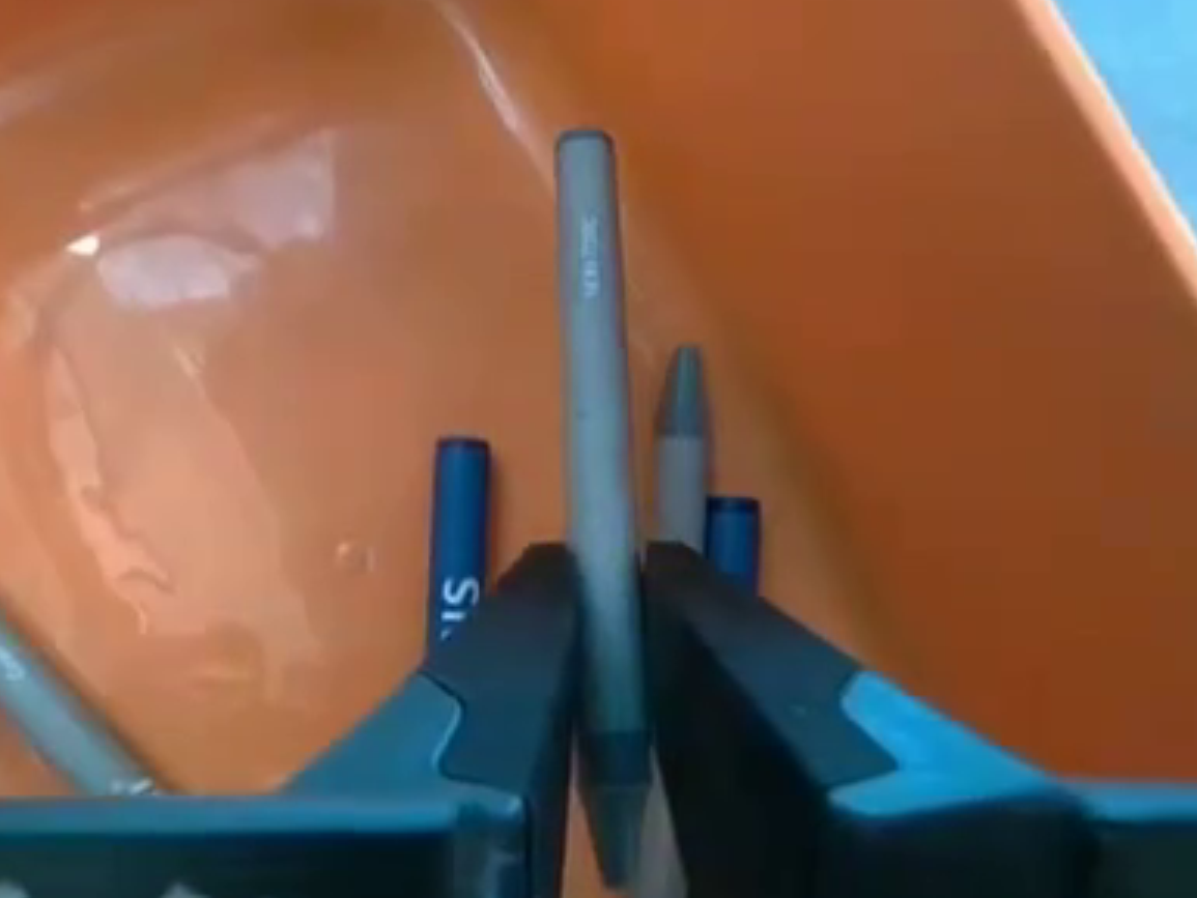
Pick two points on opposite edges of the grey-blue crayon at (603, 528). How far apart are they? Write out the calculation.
Actual span ≈ 8.3 cm
Edges: (584, 131), (621, 885)
Span in the image = √((621 − 584)² + (885 − 131)²) = 755 px
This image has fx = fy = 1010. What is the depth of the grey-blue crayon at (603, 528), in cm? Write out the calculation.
Depth = focal length × actual span ÷ span in the image = 1010 × 8.3 ÷ 755 = 11.1 cm
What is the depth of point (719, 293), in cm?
13.7
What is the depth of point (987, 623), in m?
0.11
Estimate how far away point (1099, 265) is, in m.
0.08
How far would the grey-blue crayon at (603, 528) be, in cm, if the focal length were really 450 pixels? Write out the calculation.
Depth = focal length × actual span ÷ span in the image = 450 × 8.3 ÷ 755 = 4.9 cm
